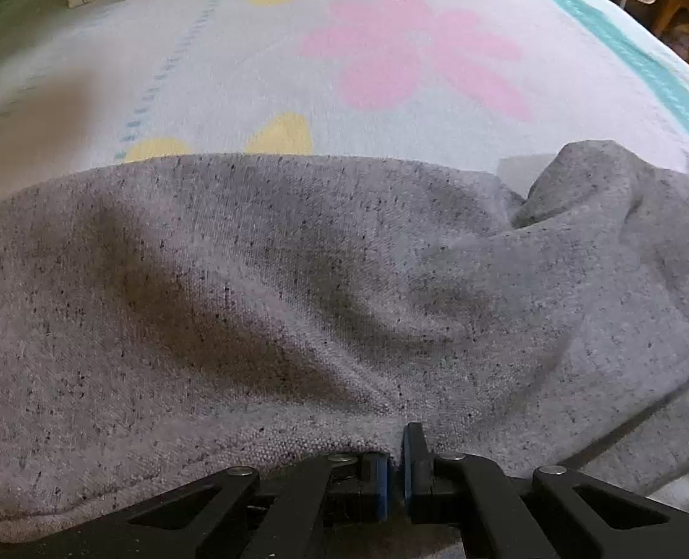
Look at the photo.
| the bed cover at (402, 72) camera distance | 35.0 centimetres |
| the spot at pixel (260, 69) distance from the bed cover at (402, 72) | 11.3 centimetres |
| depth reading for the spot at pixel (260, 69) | 33.8 centimetres |
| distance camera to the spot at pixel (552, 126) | 32.1 centimetres |
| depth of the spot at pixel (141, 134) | 27.5 centimetres |
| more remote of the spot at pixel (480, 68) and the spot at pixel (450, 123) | the spot at pixel (480, 68) |
